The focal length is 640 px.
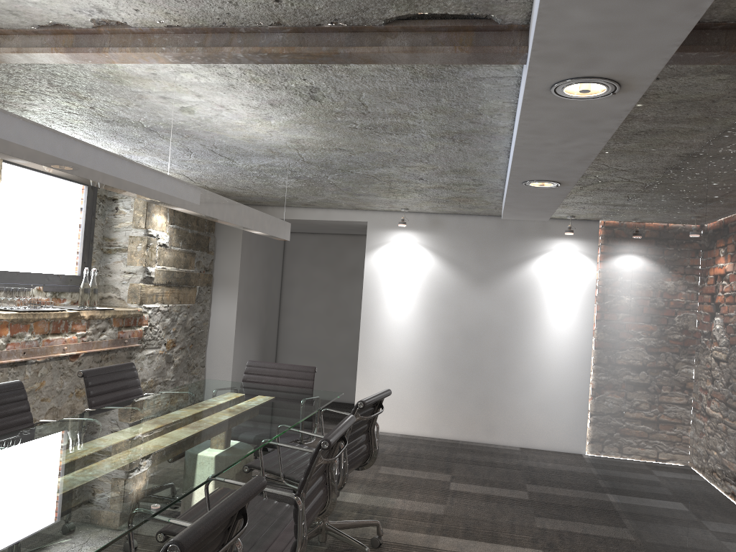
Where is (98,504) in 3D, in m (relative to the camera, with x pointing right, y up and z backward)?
(-0.73, -0.62, -1.73)

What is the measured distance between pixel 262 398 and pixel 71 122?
1841 mm

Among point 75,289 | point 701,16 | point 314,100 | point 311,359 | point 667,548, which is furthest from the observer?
point 311,359

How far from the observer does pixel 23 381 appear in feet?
12.9

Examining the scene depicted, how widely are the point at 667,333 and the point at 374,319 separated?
3186 mm

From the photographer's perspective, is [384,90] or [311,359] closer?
[384,90]

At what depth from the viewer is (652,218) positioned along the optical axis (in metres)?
3.95

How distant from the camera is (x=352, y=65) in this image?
2299mm

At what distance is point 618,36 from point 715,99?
1.07m

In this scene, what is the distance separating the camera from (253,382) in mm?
4123

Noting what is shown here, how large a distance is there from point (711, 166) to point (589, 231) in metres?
3.01

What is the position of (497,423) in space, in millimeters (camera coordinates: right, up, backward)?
(1216, -1385, -5976)

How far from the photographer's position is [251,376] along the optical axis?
414 centimetres

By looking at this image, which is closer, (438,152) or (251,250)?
(438,152)

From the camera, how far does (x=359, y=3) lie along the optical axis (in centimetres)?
181

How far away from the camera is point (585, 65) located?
1785mm

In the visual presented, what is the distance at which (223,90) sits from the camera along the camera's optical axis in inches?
107

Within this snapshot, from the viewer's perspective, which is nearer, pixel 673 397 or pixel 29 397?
pixel 673 397

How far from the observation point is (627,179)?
3965 mm

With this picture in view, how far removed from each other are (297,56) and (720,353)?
2.08 metres

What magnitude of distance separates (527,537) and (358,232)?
4.41 meters

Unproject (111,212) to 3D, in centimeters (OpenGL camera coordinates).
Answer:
(-213, 53, -529)

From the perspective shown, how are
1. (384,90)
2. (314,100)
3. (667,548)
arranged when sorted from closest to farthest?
(384,90) < (314,100) < (667,548)
